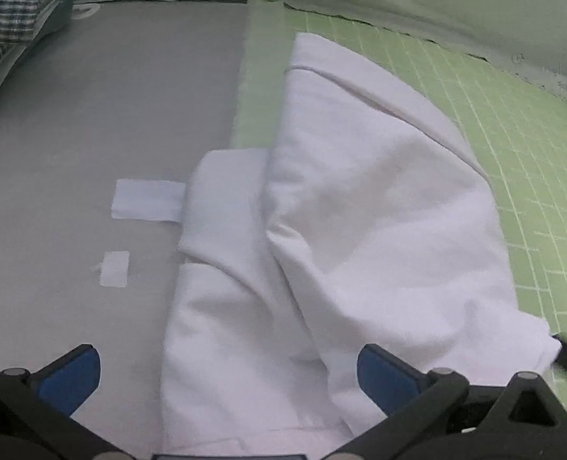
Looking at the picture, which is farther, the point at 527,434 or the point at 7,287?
the point at 7,287

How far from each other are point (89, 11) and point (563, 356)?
732 millimetres

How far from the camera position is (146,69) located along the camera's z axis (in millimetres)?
393

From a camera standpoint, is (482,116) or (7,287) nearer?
(7,287)

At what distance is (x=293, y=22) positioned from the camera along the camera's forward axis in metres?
0.52

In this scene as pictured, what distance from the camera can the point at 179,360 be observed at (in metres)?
0.20

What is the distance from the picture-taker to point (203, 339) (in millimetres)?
213

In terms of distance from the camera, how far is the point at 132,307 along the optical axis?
0.783 feet

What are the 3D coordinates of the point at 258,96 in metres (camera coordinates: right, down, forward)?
(-0.024, -0.140, 0.394)

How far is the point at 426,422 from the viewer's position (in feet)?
0.23

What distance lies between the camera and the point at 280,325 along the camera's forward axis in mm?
221

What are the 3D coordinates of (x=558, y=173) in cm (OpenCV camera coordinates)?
(40.4, -8.3, 46.7)

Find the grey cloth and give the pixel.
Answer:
(18,241)

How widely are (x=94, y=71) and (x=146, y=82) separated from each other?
0.07 meters

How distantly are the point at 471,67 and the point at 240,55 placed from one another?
0.40 m

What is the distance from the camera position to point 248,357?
0.22 m

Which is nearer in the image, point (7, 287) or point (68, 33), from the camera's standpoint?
point (7, 287)

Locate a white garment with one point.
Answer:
[361, 231]

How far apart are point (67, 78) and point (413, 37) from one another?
0.53 meters
